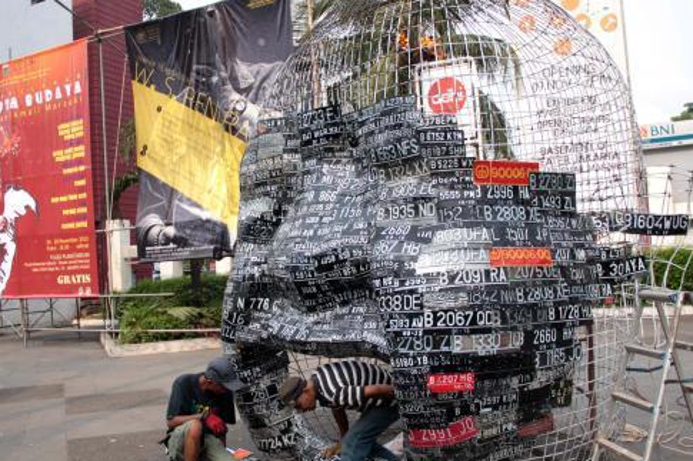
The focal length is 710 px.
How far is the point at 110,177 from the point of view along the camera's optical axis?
849 inches

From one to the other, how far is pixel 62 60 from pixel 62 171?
7.12 feet

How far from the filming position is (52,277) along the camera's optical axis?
46.1 ft

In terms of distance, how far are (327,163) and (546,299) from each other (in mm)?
1965

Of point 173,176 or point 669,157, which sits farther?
point 669,157

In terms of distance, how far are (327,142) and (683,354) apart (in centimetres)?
784

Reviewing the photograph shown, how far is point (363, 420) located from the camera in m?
5.12

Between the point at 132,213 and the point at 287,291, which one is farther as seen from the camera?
the point at 132,213

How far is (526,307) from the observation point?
460cm

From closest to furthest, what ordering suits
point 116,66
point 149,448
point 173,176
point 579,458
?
point 579,458
point 149,448
point 173,176
point 116,66

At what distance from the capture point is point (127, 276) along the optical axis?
62.0 feet

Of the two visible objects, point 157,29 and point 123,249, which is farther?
point 123,249

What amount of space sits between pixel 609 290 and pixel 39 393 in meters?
8.36

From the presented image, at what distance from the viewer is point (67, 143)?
1385cm

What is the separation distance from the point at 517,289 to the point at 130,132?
17600 millimetres

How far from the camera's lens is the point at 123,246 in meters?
18.2

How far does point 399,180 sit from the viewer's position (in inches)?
197

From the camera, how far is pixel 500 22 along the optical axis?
566 cm

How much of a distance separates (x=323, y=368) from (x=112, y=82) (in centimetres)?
2136

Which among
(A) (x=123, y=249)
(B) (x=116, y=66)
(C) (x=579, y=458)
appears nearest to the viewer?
(C) (x=579, y=458)

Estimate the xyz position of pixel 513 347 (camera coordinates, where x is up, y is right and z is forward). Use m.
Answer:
(-0.74, 1.05, 4.53)

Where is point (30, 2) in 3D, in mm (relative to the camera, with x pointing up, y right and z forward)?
(6457, -8921, 19994)

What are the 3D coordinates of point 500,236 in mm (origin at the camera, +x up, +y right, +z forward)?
(-38, 1002, 4696)
